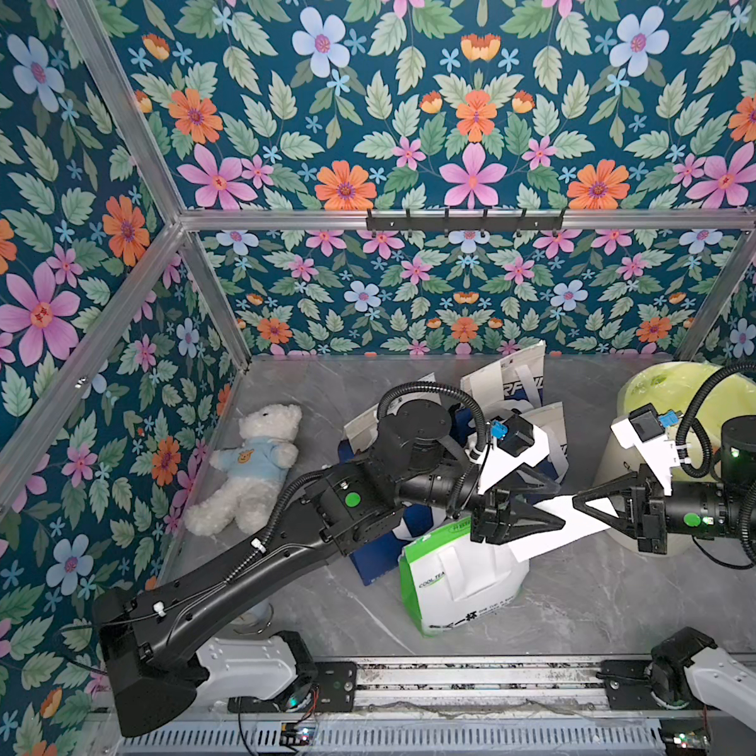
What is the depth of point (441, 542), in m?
0.67
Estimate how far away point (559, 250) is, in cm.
102.9
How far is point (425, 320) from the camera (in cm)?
117.8
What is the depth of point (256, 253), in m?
1.02
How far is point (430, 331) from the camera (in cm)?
120.5
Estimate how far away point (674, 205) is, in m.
0.94
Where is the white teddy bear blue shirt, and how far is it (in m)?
(254, 469), 0.942 m
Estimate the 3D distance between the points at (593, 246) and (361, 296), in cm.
54.6
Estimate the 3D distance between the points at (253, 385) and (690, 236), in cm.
107.9
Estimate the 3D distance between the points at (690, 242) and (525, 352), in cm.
47.7
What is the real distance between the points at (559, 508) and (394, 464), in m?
0.23
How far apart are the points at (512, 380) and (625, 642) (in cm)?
50.9
